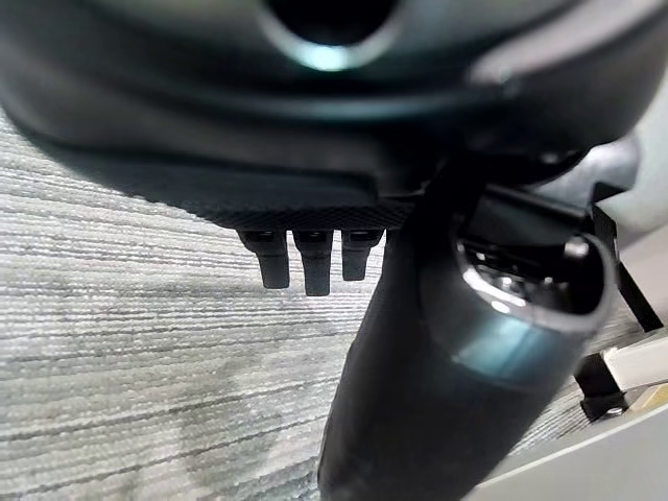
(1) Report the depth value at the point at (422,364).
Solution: Approx. 6.4 cm
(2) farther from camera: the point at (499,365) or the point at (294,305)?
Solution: The point at (294,305)
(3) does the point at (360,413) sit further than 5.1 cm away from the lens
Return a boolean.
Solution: True
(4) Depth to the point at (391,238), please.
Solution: Approx. 9.3 cm
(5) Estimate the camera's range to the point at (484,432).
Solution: Approx. 6.5 cm
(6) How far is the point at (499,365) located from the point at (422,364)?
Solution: Approx. 1.5 cm
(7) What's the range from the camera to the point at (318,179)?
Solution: Approx. 5.8 cm
